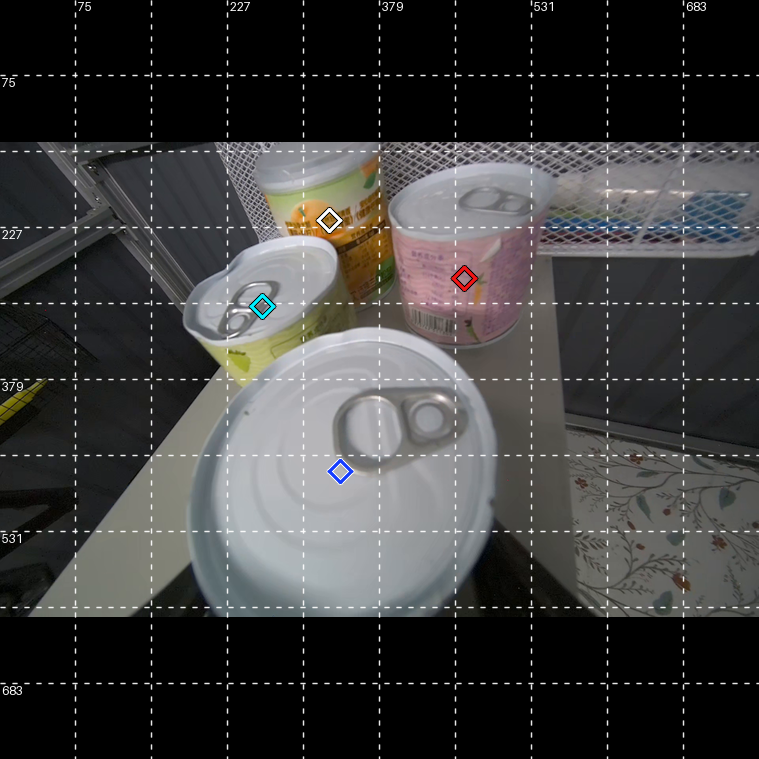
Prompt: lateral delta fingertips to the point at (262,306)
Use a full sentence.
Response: The lateral move that lines the hand up with the point at (262,306) is 1.7 in to the left.

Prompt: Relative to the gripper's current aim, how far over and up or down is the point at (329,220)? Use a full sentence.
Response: In the wrist camera view, aligning the jaws with the point at (329,220) takes a move of 0.7 in to the left and 3.6 in up.

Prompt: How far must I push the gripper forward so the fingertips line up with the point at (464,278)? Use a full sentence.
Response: In the gripper's forward direction, the gap from the tips to the point at (464,278) measures 2.6 in.

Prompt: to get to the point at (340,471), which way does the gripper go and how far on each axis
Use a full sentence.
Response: Relative to the jaws and in their own frame, the point at (340,471) is 0.2 in to the left, 1.4 in up and 0.5 in back.

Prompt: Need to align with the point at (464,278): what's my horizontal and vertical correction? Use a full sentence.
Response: Depth aside, aligning with the point at (464,278) needs a move of 1.9 in to the right and 2.7 in up.

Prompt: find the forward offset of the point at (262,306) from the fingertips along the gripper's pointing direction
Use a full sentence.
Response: Along the tool axis, the point at (262,306) sits beyond the tool tip by 2.1 in.

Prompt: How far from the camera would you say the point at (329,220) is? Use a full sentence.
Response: Along the camera's viewing axis, the point at (329,220) is 5.9 in out.

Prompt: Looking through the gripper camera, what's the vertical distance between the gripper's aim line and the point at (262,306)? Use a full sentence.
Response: In end-effector coordinates, the vertical delta from the gripper's pointing axis to the point at (262,306) is 2.4 in up.

